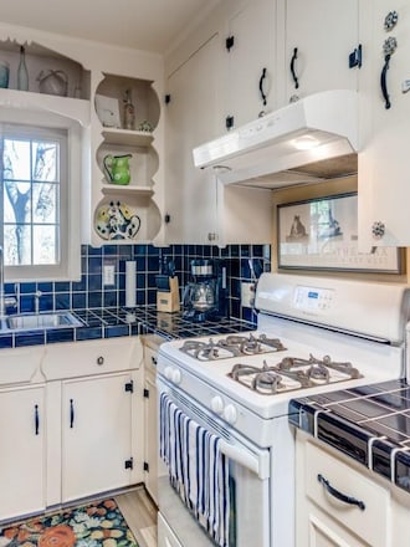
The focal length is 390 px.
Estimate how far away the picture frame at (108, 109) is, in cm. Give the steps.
Edges: (107, 96), (107, 127)
Real size ≈ 19.9 cm
Size in the image = 127 - 96 = 31 px
Distance = focal length · real size / size in the image = 390 · 19.9 / 31 = 250.4 cm
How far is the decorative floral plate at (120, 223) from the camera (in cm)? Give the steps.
Edges: (94, 221), (141, 221)
Real size ≈ 30.3 cm
Size in the image = 141 - 94 = 47 px
Distance = focal length · real size / size in the image = 390 · 30.3 / 47 = 251.4 cm
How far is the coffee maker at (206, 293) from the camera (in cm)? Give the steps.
Edges: (203, 258), (203, 321)
Real size ≈ 35.2 cm
Size in the image = 321 - 258 = 63 px
Distance = focal length · real size / size in the image = 390 · 35.2 / 63 = 217.9 cm
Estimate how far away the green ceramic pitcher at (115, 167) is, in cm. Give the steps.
Edges: (117, 154), (117, 184)
Real size ≈ 19.1 cm
Size in the image = 184 - 154 = 30 px
Distance = focal length · real size / size in the image = 390 · 19.1 / 30 = 248.3 cm
